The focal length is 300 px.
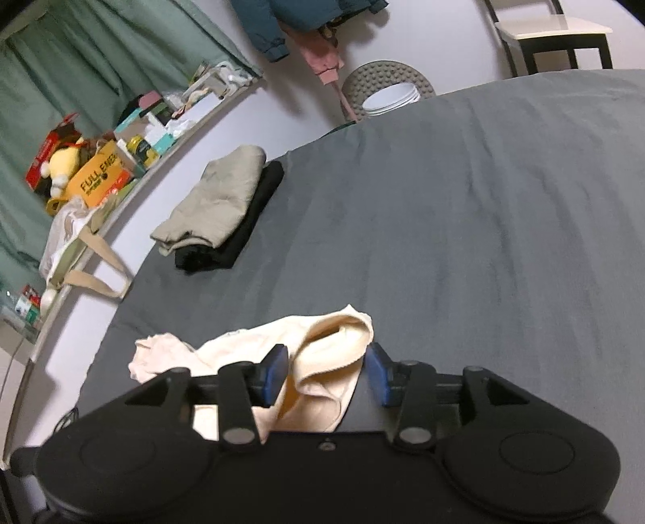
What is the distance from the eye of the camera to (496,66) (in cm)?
100.6

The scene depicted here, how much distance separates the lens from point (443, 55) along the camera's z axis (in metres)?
1.071

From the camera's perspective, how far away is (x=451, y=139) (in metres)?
0.281

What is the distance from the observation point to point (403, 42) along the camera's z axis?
1.074 m

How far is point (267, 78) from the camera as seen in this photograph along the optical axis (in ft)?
3.713

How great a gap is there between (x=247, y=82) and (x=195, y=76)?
23.6cm

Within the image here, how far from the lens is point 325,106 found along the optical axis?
1.442m

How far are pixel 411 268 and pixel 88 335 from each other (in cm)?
72.7

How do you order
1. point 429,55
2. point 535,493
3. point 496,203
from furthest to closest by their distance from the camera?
point 429,55 > point 496,203 > point 535,493

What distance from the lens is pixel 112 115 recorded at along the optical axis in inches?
41.52

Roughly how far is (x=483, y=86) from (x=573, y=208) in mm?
265

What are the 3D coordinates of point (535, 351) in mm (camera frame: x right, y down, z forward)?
(114, 40, 131)

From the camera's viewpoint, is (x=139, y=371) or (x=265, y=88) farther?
(x=265, y=88)

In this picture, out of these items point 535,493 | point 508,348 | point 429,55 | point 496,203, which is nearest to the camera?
point 535,493

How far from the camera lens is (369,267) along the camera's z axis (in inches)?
9.53

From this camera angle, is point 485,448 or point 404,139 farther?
point 404,139

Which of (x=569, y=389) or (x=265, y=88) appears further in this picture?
(x=265, y=88)

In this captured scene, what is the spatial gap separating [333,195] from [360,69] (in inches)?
51.54

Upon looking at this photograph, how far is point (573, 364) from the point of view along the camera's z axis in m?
0.113

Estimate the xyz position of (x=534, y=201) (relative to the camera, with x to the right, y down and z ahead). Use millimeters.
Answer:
(156, -58, 182)

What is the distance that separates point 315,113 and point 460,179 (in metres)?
1.434

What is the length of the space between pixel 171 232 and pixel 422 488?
458 millimetres

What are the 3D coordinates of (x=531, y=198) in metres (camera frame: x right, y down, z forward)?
(0.157, -0.061, 0.185)
